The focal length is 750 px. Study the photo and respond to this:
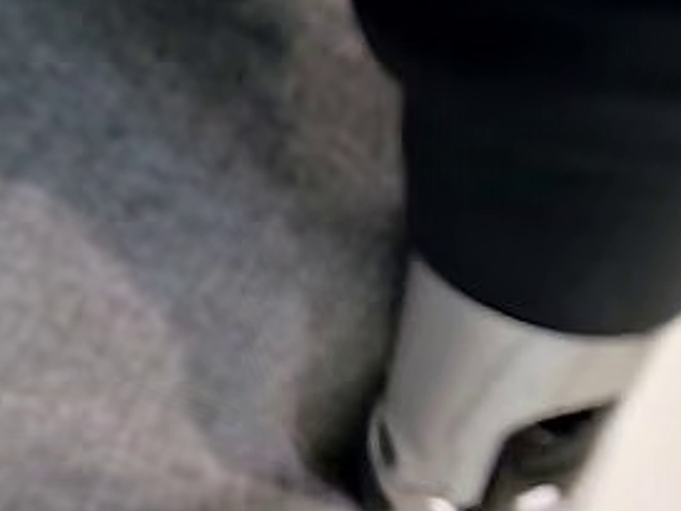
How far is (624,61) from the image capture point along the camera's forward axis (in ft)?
0.186

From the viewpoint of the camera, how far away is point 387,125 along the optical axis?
9.5 centimetres

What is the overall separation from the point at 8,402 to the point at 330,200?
0.044 meters

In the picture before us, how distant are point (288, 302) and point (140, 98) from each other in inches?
1.23

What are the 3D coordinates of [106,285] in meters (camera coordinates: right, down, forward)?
(-0.028, 0.003, 0.089)

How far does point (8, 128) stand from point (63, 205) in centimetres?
1.2

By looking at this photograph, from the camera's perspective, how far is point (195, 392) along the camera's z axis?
8.8 centimetres

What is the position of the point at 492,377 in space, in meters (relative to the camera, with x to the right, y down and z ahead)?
(0.016, 0.013, 0.083)

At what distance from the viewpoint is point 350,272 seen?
0.095m

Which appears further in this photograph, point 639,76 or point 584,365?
point 584,365

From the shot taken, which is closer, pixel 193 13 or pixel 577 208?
pixel 577 208

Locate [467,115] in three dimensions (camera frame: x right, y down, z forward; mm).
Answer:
(10, -12, 63)

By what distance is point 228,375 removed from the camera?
9.0cm

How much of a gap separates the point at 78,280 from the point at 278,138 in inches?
1.19

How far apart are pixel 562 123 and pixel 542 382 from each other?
0.032 metres

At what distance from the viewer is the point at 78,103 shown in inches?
3.53

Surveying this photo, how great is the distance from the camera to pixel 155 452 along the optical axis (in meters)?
0.086

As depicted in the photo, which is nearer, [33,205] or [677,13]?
[677,13]

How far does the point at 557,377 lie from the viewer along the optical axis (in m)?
0.082

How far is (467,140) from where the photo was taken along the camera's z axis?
6.6cm
